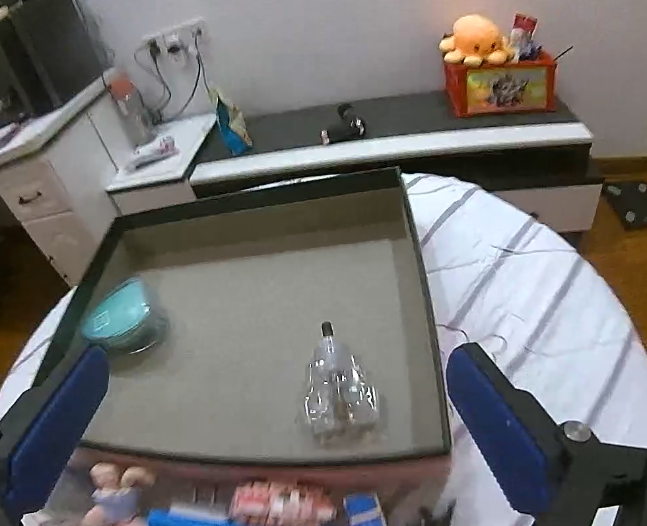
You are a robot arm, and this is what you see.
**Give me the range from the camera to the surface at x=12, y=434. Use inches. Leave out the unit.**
2.3

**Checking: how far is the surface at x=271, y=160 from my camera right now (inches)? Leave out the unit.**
43.6

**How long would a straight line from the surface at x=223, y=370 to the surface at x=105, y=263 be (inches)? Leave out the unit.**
6.4

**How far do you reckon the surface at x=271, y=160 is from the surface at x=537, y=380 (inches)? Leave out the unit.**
38.8

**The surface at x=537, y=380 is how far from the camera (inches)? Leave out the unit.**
9.3

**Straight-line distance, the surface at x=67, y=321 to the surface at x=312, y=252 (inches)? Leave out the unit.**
8.7

